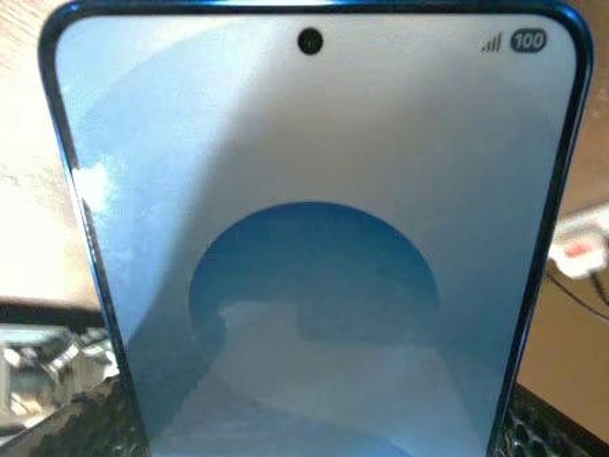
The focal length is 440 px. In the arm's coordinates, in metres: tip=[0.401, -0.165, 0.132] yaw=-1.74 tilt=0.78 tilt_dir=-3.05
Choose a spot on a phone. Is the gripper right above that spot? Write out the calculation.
Phone: at (318, 148)
Spot straight below the gripper: (321, 403)
Gap right in the picture ≈ 0.007 m
Gap up in the picture ≈ 0.047 m
Picture right, in the arm's axes = (cos(yaw), sin(yaw)) = (cos(-1.74), sin(-1.74)) = (-0.168, -0.986)
Picture up, in the arm's axes = (-sin(yaw), cos(yaw)) = (0.986, -0.168)
Move = gap right · picture right + gap up · picture up = 0.007 · (-0.168, -0.986) + 0.047 · (0.986, -0.168) = (0.045, -0.015) m
Goal = tip + move = (0.401, -0.165) + (0.045, -0.015) = (0.446, -0.180) m
Distance to move = √(0.045² + (-0.015)²) = 0.047 m
Lined up (within 0.02 m)? 0.047 ≥ 0.02, so no
